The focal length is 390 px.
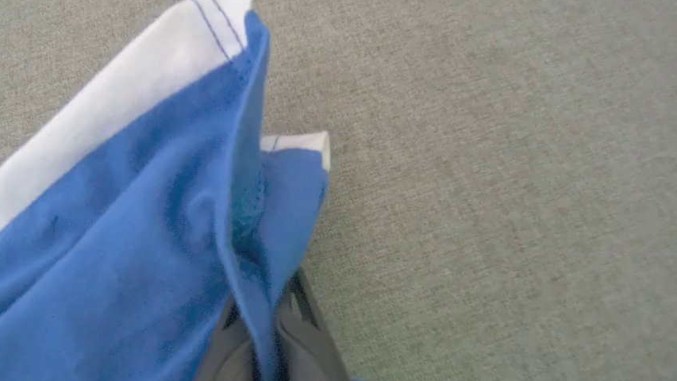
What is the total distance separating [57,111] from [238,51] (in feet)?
0.264

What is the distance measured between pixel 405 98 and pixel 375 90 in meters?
0.012

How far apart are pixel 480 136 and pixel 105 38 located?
0.539ft

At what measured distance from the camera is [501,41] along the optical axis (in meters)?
0.180

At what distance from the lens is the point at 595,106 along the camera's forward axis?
17.1cm

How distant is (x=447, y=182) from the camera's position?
0.149m

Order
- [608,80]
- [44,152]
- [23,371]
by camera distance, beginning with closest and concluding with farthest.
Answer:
[23,371] < [44,152] < [608,80]

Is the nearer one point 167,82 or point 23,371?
point 23,371

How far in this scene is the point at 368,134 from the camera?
0.503ft

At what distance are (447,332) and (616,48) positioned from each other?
144mm

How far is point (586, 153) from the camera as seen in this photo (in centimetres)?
16.1

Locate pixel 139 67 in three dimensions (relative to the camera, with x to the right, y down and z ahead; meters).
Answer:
(-0.073, -0.046, 0.138)

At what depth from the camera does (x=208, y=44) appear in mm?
143

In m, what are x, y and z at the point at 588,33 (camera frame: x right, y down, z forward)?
(0.105, -0.067, 0.188)

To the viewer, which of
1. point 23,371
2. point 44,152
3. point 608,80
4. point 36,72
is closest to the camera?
point 23,371

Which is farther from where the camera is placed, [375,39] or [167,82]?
[375,39]

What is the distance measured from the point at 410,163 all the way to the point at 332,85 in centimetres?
4.5

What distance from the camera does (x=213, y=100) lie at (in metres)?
0.140

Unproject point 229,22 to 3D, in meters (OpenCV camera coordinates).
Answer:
(-0.041, -0.062, 0.145)

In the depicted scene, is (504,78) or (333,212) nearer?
(333,212)

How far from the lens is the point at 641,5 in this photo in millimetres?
201

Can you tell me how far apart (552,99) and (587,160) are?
2.8cm

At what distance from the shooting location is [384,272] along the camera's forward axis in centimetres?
13.3
